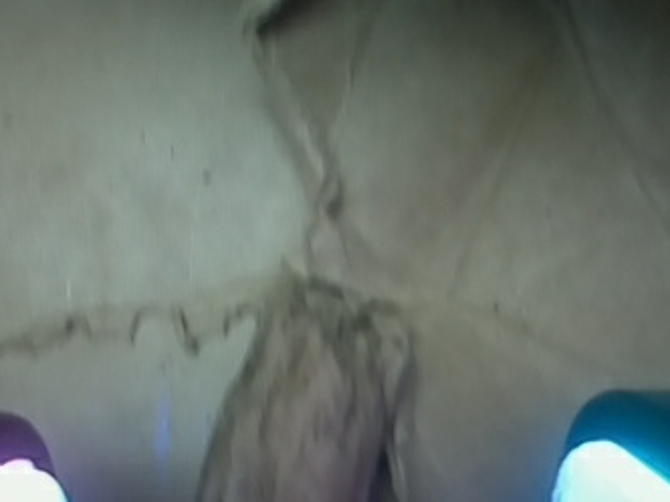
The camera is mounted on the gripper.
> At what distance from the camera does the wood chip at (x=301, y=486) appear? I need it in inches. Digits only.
3.1
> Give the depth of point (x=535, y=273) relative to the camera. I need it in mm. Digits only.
103
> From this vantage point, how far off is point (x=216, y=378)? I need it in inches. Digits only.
3.8
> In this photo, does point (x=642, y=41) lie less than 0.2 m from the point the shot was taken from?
yes
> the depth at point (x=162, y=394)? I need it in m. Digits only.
0.095
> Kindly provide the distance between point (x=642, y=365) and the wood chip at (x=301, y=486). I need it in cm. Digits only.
5.5
